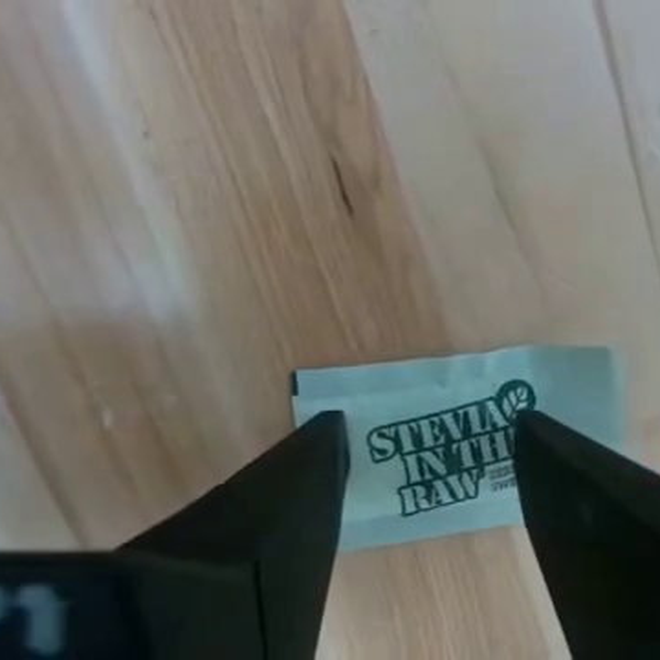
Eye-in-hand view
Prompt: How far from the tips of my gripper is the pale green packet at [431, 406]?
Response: 1.2 cm

